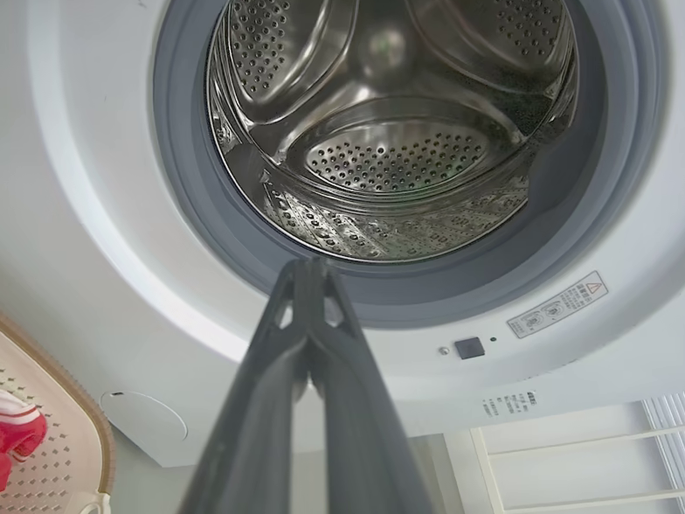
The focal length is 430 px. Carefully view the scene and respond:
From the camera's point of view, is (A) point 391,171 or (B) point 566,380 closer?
(B) point 566,380

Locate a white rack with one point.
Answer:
[633, 485]

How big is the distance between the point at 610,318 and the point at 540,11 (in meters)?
0.403

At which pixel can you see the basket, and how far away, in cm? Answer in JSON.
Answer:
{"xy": [57, 399], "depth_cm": 39.7}

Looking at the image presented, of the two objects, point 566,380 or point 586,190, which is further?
point 566,380

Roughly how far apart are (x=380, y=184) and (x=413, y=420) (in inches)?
16.58

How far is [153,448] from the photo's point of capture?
0.573 m

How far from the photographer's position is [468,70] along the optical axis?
2.024ft

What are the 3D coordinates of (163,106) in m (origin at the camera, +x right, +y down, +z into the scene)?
(-0.132, -0.111, 0.307)

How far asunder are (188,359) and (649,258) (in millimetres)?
422

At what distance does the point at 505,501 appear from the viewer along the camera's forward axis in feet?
6.257

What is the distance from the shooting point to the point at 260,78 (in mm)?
668

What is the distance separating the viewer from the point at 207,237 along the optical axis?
0.373 metres

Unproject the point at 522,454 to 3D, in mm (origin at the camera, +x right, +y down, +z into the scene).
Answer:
(761, 840, 1889)

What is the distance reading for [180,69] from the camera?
0.291m

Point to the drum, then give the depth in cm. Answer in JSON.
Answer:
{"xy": [390, 118], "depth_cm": 68.0}

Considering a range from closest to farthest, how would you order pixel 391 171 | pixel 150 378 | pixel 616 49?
pixel 616 49 < pixel 150 378 < pixel 391 171

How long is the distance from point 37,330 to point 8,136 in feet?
0.770

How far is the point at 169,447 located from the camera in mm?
563

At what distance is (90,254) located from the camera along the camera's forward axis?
14.75 inches
